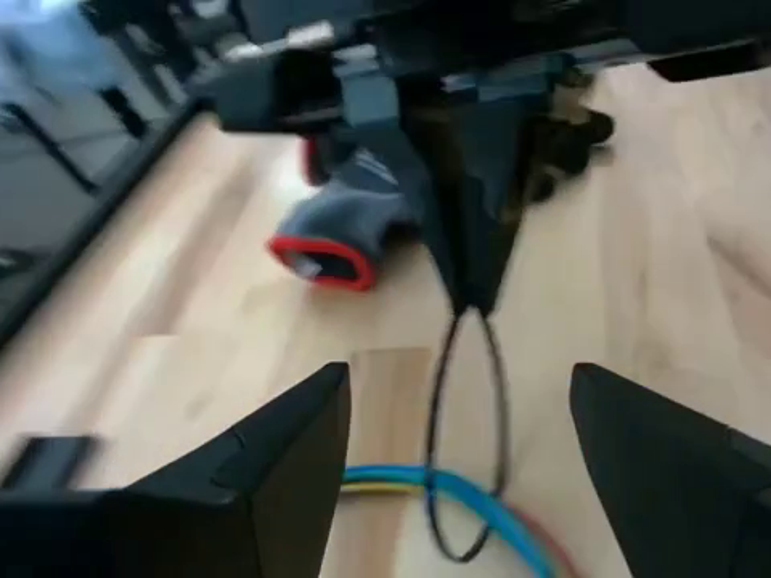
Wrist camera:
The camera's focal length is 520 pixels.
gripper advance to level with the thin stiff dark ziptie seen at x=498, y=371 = 5.4 in
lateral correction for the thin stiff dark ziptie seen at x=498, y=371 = right
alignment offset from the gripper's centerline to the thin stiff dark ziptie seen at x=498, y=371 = right: 1.2 in / down: 2.8 in
